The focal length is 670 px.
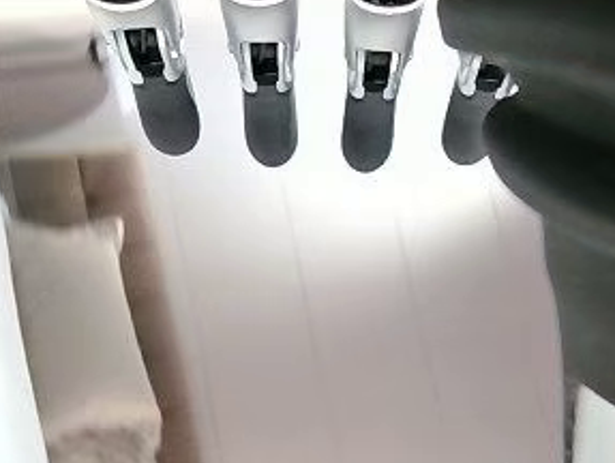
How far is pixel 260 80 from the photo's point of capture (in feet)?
0.600

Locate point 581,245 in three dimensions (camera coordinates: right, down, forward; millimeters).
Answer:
(28, 2, 68)

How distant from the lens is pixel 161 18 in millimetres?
147

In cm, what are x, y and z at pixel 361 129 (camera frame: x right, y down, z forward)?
(1.5, -2.9, 19.6)

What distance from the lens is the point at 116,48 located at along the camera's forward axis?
0.155 meters

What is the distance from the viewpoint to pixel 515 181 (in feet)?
0.235

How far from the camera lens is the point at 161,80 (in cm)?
16.8

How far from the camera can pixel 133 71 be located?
163 mm

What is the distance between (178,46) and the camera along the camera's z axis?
0.529ft

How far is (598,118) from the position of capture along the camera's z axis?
0.204 feet

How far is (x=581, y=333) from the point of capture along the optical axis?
0.235 ft

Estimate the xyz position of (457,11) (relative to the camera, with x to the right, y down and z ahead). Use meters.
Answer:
(0.014, -0.021, 0.066)
